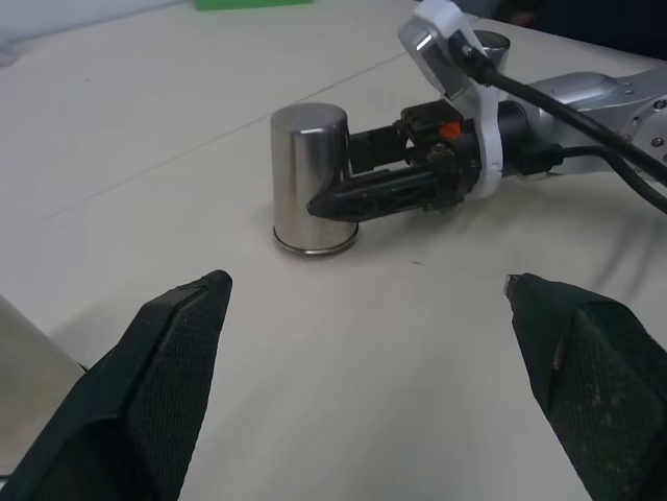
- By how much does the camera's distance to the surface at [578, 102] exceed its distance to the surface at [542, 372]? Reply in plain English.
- Compared with the surface at [542, 372], the surface at [578, 102] is farther from the lens by 0.161 m.
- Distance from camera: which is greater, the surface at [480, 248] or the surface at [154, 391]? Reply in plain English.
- Ranking the surface at [480, 248] and the surface at [154, 391] by depth, the farther comes out as the surface at [480, 248].
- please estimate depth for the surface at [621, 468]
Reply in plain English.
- In camera coordinates, the surface at [621, 468] has a depth of 0.062 m.
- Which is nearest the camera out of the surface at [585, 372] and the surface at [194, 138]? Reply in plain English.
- The nearer to the camera, of the surface at [585, 372] and the surface at [194, 138], is the surface at [585, 372].
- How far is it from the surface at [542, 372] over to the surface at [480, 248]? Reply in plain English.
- The estimated distance from the surface at [480, 248] to the surface at [542, 372] is 0.210 m.
